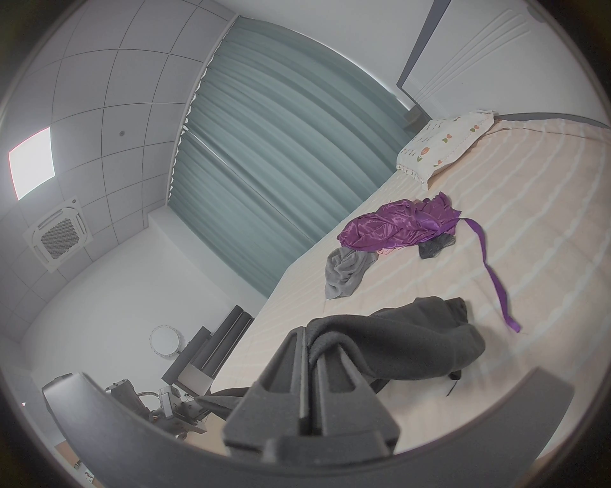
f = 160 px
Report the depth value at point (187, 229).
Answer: 2.72 m.
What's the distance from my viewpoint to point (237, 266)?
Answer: 2.80 m.
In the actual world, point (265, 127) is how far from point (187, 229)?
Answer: 2.38 m.
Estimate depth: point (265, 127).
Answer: 1.48 m.
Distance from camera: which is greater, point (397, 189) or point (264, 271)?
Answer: Point (264, 271).
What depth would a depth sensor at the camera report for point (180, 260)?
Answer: 2.55 m.
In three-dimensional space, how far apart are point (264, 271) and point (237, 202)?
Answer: 1.15 m.
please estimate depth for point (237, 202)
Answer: 2.09 m.
